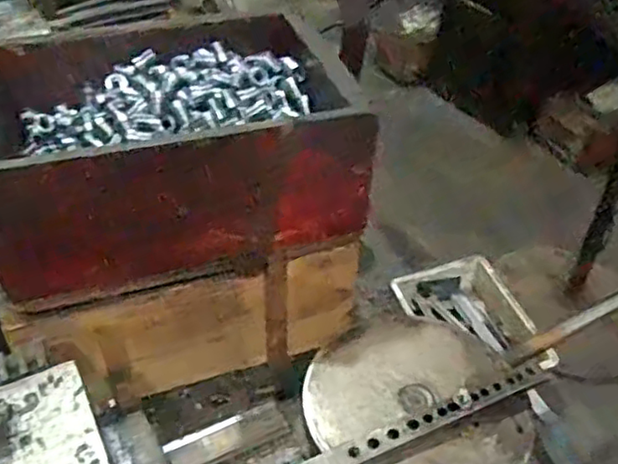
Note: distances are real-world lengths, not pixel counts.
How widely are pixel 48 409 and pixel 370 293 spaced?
457 mm

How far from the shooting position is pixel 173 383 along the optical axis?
70.9cm

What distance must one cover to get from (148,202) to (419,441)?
30.6cm

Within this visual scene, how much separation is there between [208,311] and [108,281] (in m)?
0.109

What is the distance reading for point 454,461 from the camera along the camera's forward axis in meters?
0.530

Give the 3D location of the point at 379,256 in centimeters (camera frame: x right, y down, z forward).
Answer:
(9.5, 3.3, 89.9)

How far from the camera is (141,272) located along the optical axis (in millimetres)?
630

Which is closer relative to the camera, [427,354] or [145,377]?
[427,354]

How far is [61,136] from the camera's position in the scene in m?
0.669

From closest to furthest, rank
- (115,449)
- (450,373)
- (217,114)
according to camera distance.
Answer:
(115,449), (450,373), (217,114)

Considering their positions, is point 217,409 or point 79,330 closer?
point 79,330

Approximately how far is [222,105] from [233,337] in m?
0.242

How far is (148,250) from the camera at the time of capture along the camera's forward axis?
619 mm

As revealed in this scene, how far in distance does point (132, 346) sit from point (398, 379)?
0.879 feet

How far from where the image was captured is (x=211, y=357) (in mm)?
708

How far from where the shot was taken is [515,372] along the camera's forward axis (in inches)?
22.68

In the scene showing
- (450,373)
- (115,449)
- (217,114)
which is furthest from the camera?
(217,114)

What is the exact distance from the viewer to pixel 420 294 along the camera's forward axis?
2.674ft

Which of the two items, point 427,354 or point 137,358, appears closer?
point 427,354

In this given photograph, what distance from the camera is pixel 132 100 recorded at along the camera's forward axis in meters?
0.665

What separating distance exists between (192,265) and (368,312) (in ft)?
0.944

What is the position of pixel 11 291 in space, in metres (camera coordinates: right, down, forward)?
(-0.264, 0.053, 0.582)

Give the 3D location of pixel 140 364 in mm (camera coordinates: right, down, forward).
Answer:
(-174, 137, 682)
